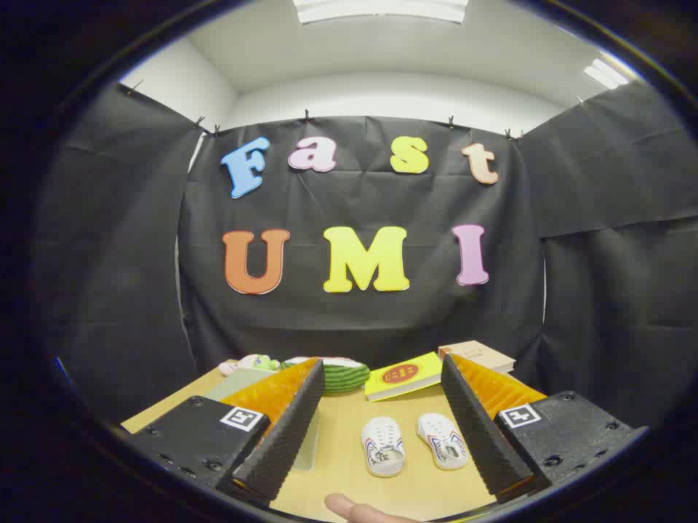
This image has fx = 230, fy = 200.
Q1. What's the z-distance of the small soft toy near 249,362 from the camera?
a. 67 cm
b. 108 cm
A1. a

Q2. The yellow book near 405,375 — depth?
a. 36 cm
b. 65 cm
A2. b

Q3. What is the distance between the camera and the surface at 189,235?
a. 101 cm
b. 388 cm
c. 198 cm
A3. a

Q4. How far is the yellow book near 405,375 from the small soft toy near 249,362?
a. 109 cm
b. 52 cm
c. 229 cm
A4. b

